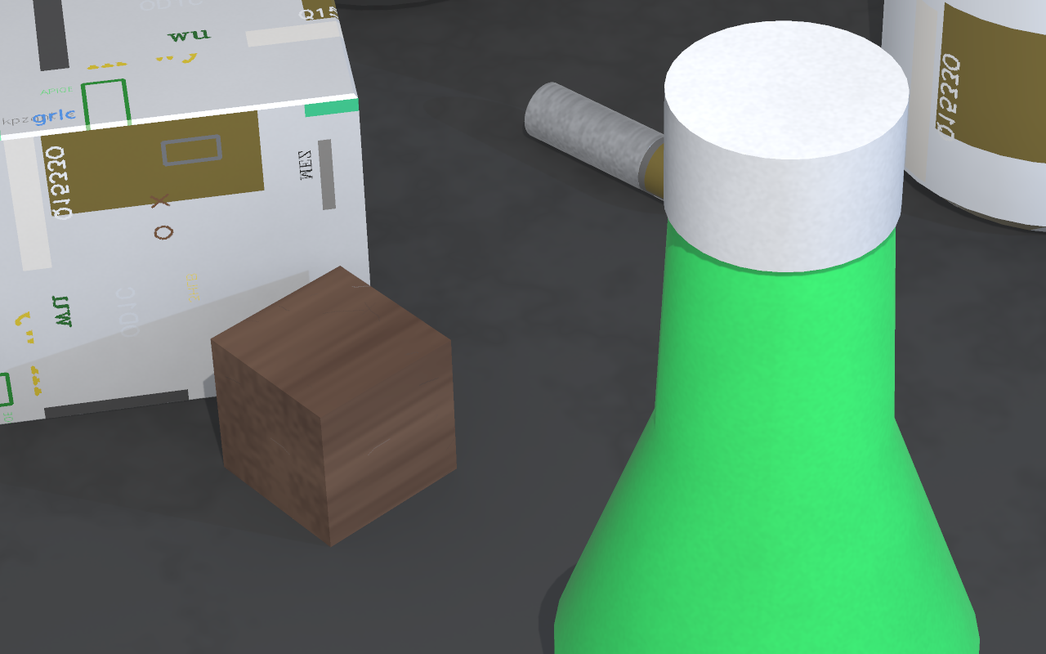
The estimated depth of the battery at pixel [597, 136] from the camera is 30 in.
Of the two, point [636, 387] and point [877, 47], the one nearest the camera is point [877, 47].
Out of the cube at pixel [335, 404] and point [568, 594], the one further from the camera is the cube at pixel [335, 404].
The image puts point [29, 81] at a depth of 26 in.
